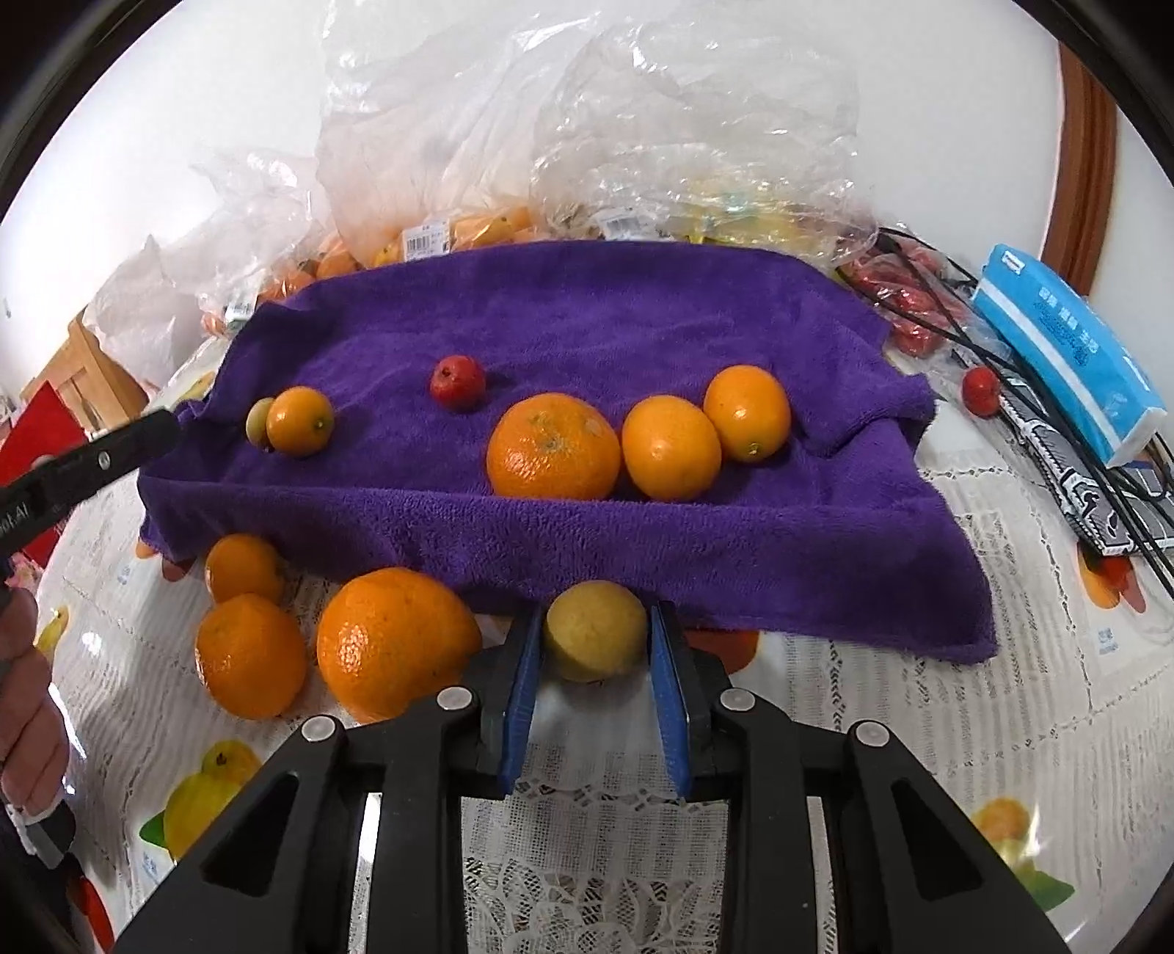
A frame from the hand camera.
When you look at this photo, can you tell me which of the two, the yellow fruit or the purple towel, is positioned farther away from the camera that took it? -> purple towel
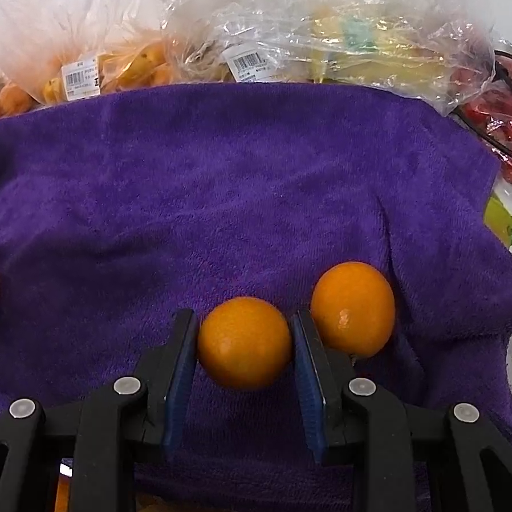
When you look at this photo, can you tell me which of the two, the purple terry towel or the round orange citrus, is positioned farther away from the camera that took it? -> purple terry towel
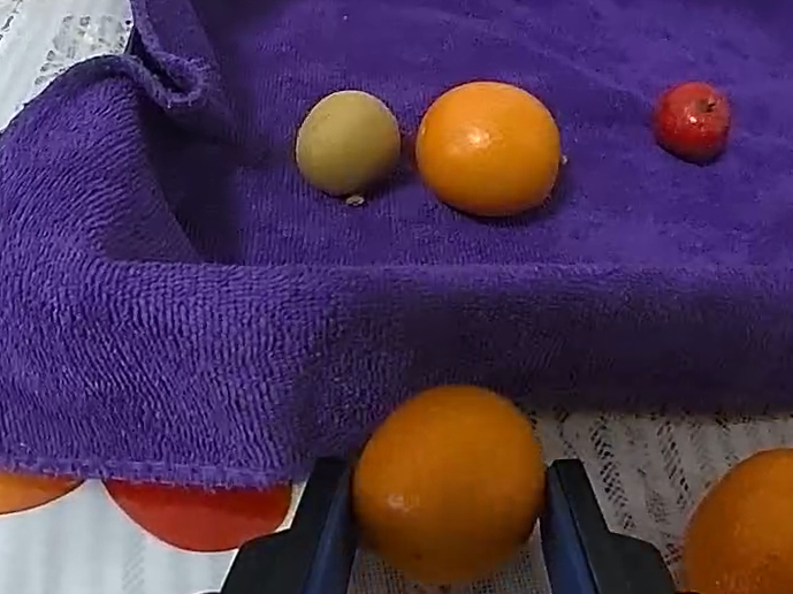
When you look at this photo, can you tell me which of the two, the orange or the purple towel, is positioned farther away from the camera that took it? -> purple towel
